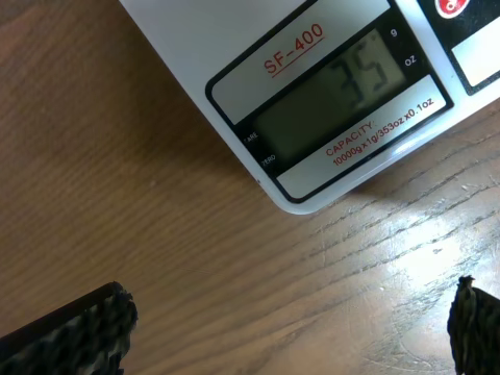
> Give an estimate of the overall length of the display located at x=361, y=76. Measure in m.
I'd guess 0.051 m.
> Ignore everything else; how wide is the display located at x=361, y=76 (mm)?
Just about 19 mm.
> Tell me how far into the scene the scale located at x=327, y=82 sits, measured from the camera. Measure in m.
The camera is 0.114 m from the scale located at x=327, y=82.
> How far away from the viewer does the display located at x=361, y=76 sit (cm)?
Around 11.3 cm.
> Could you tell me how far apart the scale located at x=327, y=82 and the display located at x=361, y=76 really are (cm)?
roughly 1.2 cm
